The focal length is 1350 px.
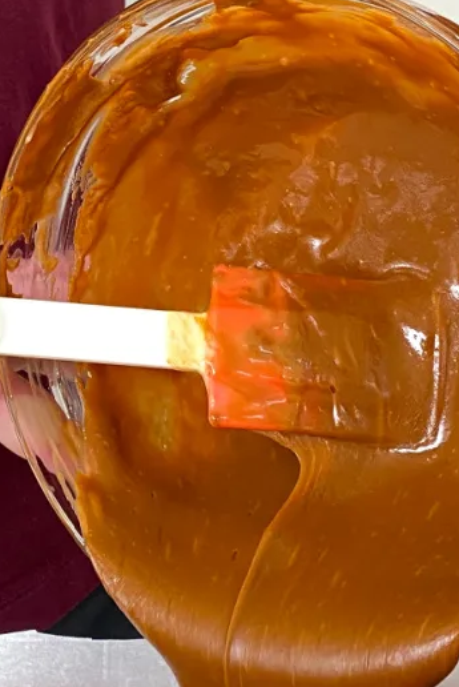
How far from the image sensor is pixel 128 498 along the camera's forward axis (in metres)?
0.42

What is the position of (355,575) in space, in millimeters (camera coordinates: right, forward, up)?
(36, 390, -66)

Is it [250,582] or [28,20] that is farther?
[28,20]

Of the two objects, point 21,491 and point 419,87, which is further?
point 21,491

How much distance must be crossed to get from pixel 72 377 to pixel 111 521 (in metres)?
0.05

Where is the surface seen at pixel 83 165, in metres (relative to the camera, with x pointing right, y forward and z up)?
(-0.05, 0.44, 0.06)

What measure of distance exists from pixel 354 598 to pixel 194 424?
0.25 ft

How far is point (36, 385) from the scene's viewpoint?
42 cm

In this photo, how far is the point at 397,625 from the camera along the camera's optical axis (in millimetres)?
382

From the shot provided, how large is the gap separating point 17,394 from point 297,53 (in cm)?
14

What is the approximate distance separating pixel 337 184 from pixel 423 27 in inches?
2.3

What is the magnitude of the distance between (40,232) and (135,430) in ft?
0.23

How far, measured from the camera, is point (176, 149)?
1.44ft

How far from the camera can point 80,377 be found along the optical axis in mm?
421

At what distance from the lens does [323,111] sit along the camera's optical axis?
0.43 m

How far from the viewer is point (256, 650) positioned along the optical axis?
0.38m

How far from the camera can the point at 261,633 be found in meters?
0.38

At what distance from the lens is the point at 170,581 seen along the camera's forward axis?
1.33 ft

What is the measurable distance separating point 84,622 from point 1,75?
274mm

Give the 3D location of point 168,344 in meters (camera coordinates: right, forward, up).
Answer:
(-0.02, 0.36, 0.00)

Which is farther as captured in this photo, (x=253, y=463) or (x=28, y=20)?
(x=28, y=20)
